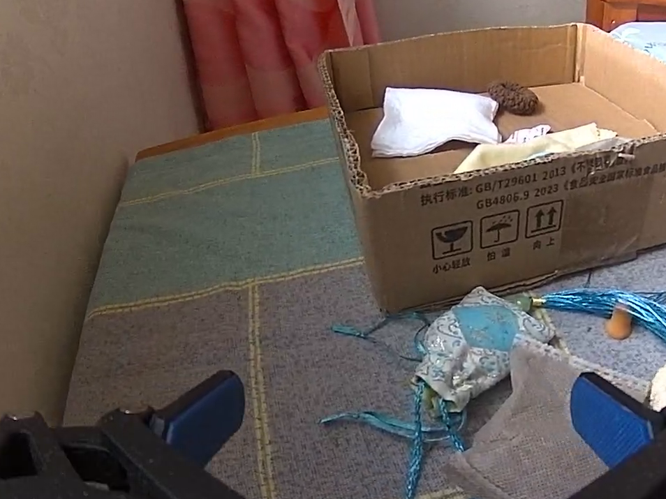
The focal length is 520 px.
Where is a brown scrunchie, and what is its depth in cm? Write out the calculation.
Location: (515, 96)
Opposite edges: (488, 96), (539, 101)
Size in pixels = √((539 - 488)² + (101 - 96)²) = 51 px
Actual size ≈ 4.2 cm
Distance from the camera = focal length × actual size / size in pixels = 520 × 4.2 / 51 = 42.8 cm
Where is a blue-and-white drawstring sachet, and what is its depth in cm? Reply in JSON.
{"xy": [477, 344], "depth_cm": 22.4}
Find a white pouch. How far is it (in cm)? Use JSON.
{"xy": [431, 121], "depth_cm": 38.2}
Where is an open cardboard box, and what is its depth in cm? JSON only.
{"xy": [553, 211], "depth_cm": 24.7}
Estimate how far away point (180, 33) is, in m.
0.712
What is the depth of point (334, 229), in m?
0.329
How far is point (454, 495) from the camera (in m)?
0.190
